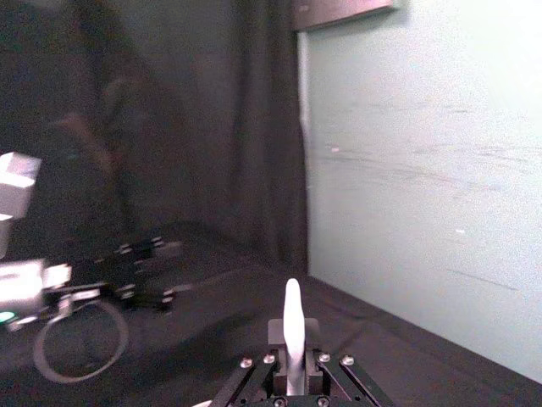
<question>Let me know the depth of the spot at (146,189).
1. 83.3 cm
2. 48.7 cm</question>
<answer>1.</answer>
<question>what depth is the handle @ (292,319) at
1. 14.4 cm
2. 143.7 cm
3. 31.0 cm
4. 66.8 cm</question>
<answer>1.</answer>
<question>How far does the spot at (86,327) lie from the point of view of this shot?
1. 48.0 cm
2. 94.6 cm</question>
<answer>1.</answer>
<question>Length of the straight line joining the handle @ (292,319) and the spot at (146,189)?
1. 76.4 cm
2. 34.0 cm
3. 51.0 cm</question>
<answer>1.</answer>
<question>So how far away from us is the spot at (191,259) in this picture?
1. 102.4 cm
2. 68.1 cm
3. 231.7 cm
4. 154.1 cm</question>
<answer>2.</answer>
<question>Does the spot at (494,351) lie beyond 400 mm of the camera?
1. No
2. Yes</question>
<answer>2.</answer>
